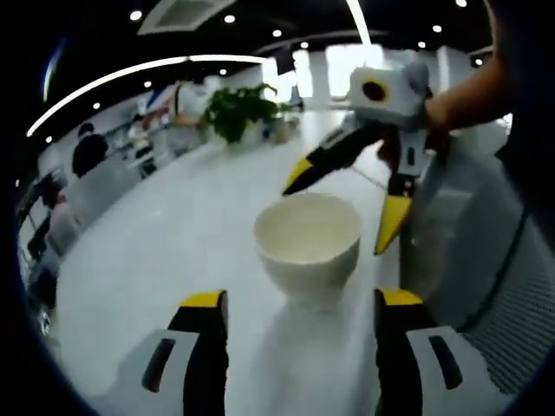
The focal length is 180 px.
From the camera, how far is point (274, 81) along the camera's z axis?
473.0 cm

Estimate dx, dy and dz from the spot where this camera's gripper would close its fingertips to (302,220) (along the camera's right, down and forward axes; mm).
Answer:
(6, -46, 2)

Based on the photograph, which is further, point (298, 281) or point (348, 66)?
point (348, 66)

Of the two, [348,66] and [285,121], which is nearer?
[285,121]

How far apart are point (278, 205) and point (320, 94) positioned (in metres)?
5.62

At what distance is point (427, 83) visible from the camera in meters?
0.11

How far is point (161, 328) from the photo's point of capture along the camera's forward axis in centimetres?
15.7

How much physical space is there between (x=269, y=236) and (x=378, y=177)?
349 mm

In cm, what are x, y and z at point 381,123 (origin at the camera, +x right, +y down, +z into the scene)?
(9.5, -10.0, 17.4)

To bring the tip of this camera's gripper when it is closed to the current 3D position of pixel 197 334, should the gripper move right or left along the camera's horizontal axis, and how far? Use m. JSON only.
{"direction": "left", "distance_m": 0.040}

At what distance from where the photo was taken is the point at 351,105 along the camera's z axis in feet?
0.56

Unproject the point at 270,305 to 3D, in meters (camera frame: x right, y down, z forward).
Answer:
(-0.030, 0.102, 0.186)

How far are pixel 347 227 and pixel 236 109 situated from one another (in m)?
0.67

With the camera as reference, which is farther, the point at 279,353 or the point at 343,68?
the point at 343,68

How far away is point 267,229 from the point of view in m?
0.12

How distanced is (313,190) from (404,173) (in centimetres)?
24.3

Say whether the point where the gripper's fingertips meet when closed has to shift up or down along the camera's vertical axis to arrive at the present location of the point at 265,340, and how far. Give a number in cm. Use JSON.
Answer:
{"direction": "down", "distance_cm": 7.7}

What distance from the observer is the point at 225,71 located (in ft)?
14.81

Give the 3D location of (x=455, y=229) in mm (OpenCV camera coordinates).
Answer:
(189, 19, 159)

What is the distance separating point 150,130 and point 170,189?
4.88 metres

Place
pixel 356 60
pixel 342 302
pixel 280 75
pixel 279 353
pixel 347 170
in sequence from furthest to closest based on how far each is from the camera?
1. pixel 356 60
2. pixel 280 75
3. pixel 347 170
4. pixel 342 302
5. pixel 279 353

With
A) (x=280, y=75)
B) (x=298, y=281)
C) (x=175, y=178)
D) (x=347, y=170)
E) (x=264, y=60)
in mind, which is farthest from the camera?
(x=264, y=60)

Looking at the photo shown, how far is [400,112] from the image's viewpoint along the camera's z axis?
0.442 feet

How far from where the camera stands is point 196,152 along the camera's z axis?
1.01 m

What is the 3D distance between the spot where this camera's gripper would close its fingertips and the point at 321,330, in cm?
7.7

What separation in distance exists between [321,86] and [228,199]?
544.0 cm

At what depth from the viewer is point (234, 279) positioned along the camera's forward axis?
0.727 ft
